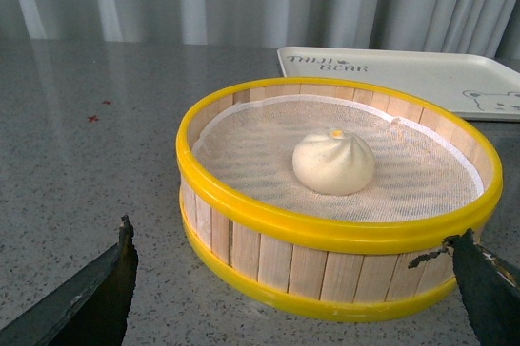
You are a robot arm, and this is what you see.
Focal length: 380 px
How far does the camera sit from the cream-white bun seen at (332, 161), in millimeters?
253 mm
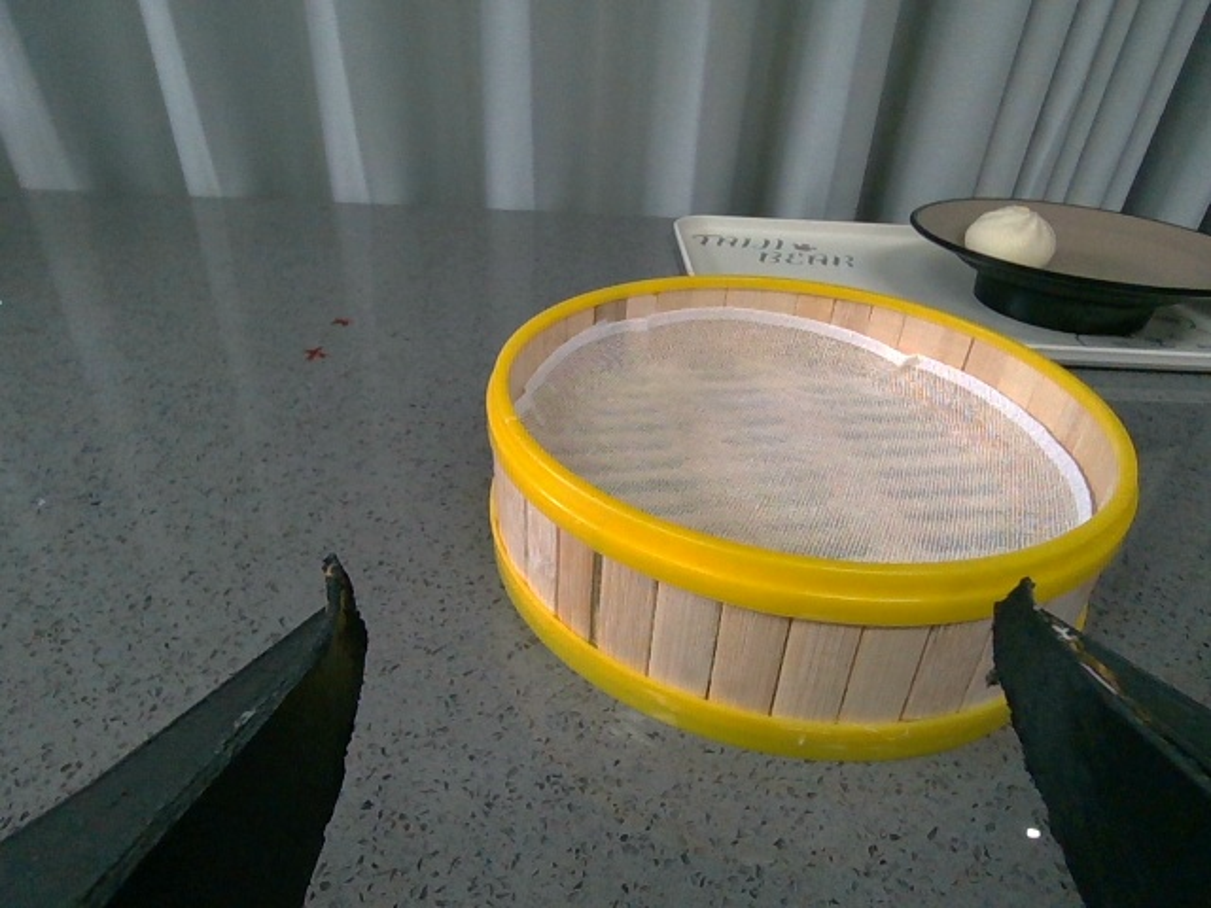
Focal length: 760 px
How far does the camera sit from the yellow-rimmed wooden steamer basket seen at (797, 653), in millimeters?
190 mm
